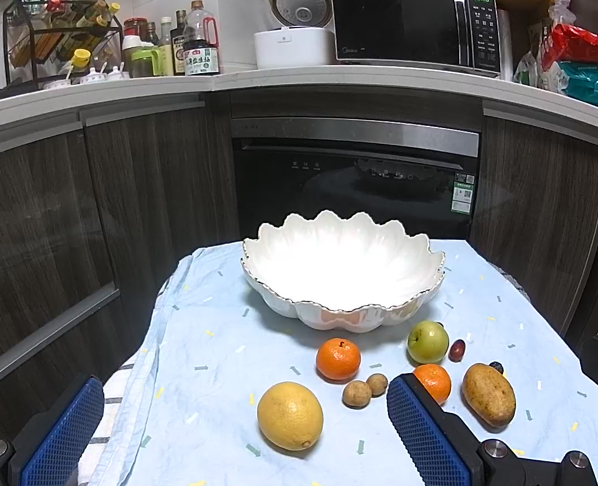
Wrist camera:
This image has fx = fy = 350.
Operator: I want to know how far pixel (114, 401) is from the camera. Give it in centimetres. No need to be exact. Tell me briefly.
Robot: The distance between the lens and pixel (114, 401) is 29 centimetres.
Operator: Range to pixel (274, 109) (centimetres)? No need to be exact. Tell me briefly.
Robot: In camera coordinates, pixel (274, 109) has a depth of 77 centimetres.
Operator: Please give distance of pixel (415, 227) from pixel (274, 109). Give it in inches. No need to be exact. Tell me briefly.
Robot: The vector from pixel (415, 227) to pixel (274, 109) has a length of 17 inches.
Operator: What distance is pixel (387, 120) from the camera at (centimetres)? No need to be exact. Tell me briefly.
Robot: Pixel (387, 120) lies at roughly 69 centimetres from the camera.
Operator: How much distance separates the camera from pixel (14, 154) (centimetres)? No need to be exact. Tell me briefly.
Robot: In this image, the depth of pixel (14, 154) is roughly 38 centimetres.
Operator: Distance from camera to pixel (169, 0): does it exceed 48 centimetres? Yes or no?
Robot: yes
